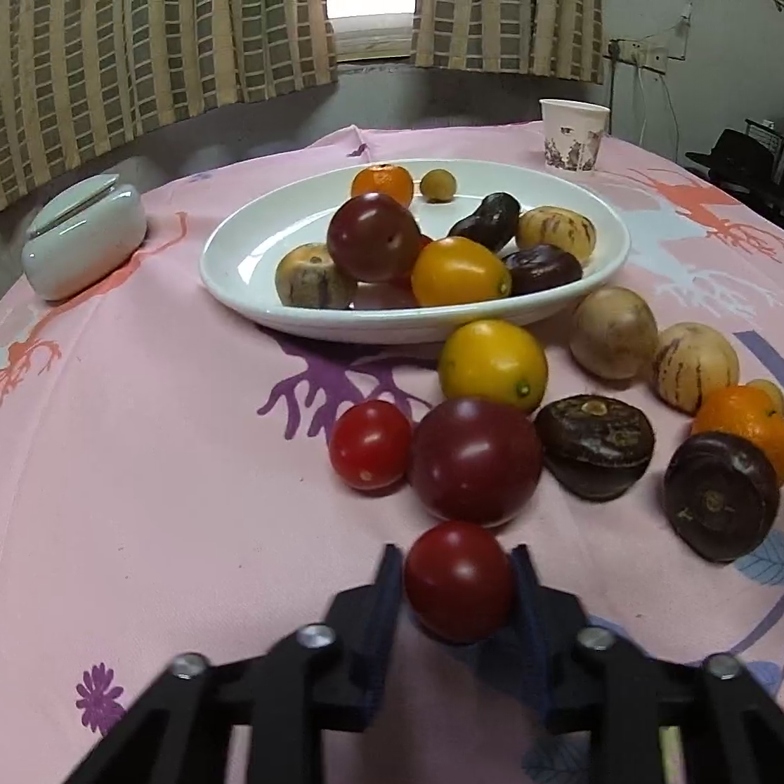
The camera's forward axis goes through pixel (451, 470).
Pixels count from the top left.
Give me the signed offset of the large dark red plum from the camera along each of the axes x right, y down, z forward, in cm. (0.6, 0.4, 11.3)
